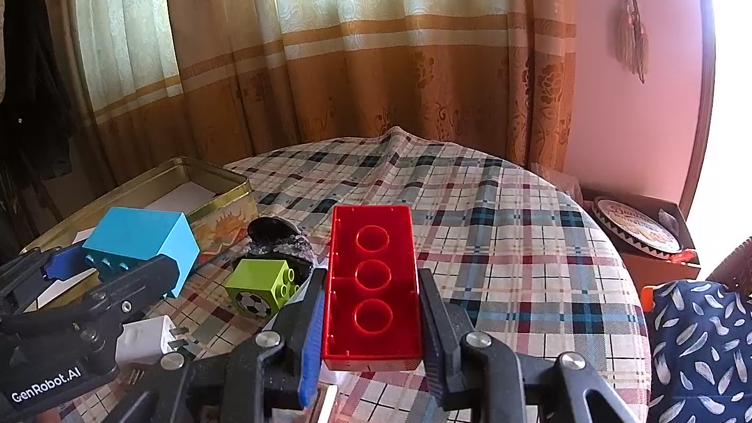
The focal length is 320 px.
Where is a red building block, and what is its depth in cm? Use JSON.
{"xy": [372, 320], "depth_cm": 10.1}
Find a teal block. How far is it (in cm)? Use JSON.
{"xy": [128, 237], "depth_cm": 13.8}
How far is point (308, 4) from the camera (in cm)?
64.2
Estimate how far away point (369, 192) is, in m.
0.35
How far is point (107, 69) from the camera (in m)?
0.94
